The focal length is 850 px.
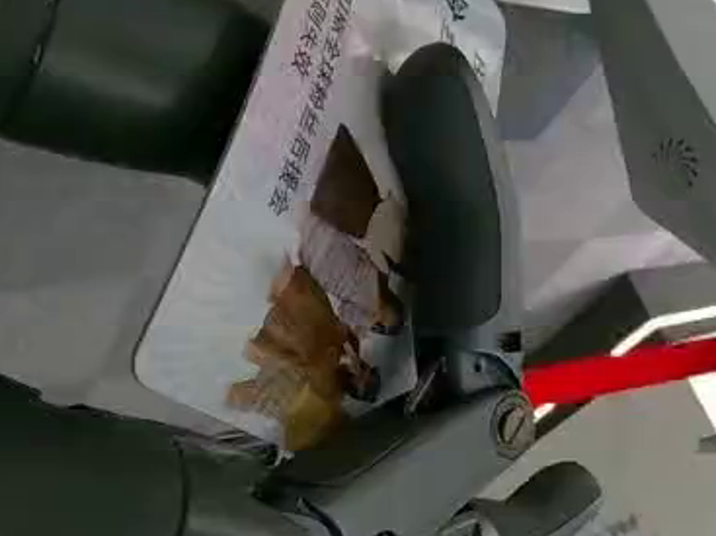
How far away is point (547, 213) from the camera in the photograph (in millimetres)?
2569

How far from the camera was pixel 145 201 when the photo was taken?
1.825 meters

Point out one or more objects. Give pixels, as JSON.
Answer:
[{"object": "card", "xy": [328, 168]}]

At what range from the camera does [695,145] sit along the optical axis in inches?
49.30

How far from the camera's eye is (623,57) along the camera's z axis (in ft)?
4.467

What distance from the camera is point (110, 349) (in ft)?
7.622

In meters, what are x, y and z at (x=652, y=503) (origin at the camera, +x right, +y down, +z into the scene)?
(1.196, 0.959, 3.308)

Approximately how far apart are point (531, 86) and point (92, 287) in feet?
3.666

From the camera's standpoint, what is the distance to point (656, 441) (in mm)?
3286

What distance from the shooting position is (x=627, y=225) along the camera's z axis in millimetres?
2920

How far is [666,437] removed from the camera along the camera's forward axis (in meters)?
3.250

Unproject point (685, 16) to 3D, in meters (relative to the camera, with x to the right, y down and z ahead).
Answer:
(0.546, -0.420, 1.353)
